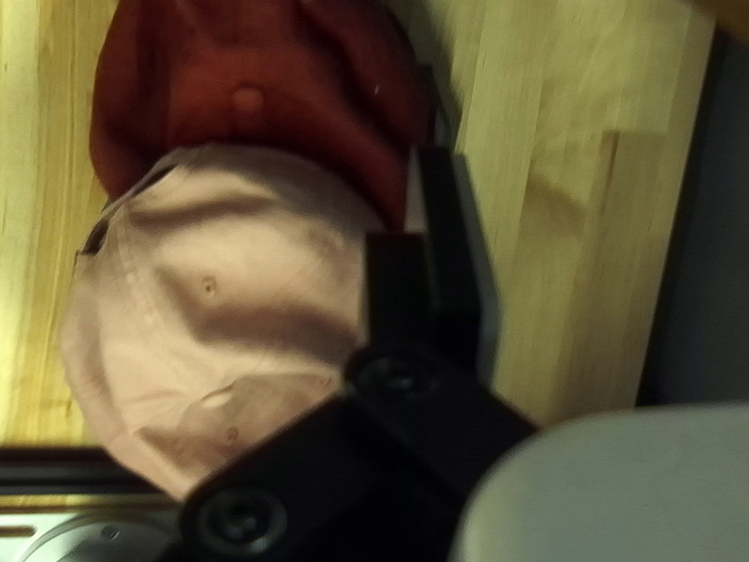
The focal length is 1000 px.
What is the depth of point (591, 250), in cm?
66.6
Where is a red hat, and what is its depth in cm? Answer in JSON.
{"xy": [253, 57], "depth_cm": 45.9}
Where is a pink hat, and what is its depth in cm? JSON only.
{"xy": [216, 302], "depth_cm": 44.8}
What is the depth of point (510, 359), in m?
0.677
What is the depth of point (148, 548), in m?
0.624
